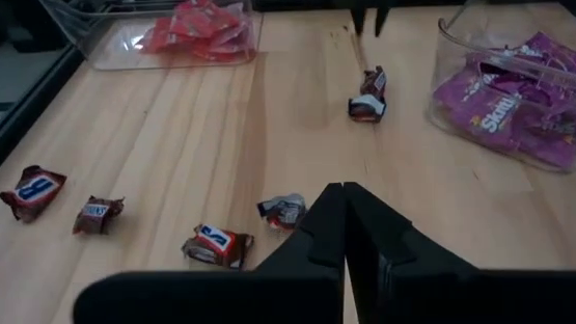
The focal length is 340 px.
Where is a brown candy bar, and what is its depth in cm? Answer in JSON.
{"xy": [40, 183], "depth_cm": 30.2}
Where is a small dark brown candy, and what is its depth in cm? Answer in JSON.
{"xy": [101, 210], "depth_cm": 27.3}
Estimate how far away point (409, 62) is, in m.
0.436
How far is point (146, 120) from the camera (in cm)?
37.8
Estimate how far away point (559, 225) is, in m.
0.274
